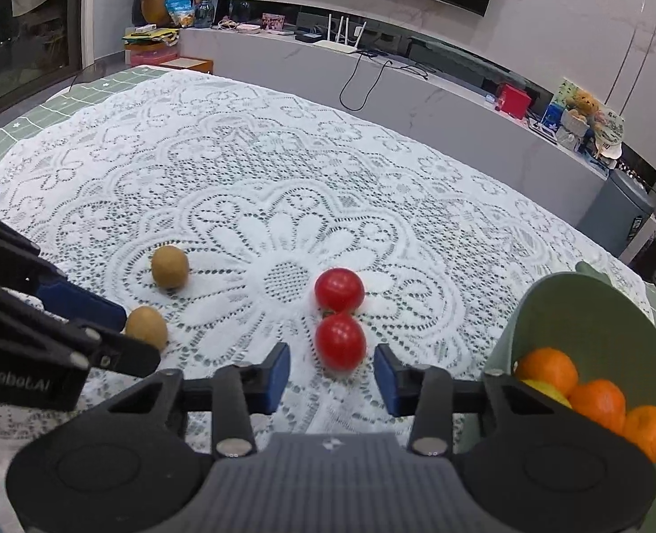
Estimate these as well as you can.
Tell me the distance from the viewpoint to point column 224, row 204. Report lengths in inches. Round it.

about 11 in

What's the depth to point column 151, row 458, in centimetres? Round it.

about 5 cm

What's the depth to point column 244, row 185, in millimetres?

about 295 mm

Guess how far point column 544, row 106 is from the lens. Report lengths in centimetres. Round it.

about 125 cm

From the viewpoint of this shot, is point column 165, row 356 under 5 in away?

no

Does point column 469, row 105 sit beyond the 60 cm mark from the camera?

yes

